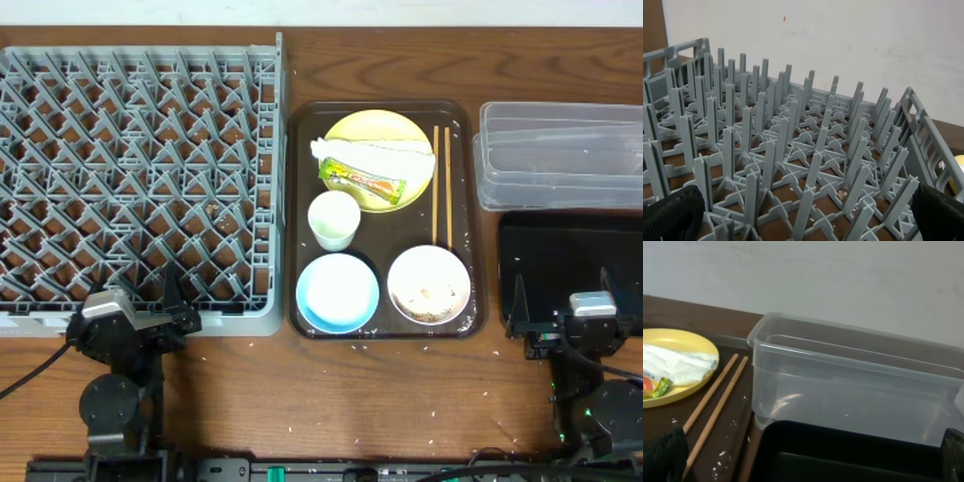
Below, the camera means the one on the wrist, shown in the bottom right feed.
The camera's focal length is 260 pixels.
Prompt: Say whether the spot at pixel (757,431) sits closer to the lens than the spot at pixel (811,276) does.
Response: Yes.

Prompt: Now find how far the spot at pixel (757,431) is from the spot at pixel (739,280).
Response: 380 mm.

Prompt: Does the spot at pixel (837,477) appear closer to the camera than the spot at pixel (867,337) in this picture?
Response: Yes.

Prompt: In this picture, how far from the camera is the spot at pixel (847,289)?
Response: 564 mm.

Prompt: Tell me the distance between the camera and the spot at pixel (739,280).
Response: 570 mm.

Prompt: At what distance from the camera does the spot at pixel (824,409) appear?
Response: 296 mm.

Prompt: Give the 3D distance separating the spot at pixel (811,276) and the spot at pixel (837,477).
Response: 418 mm.

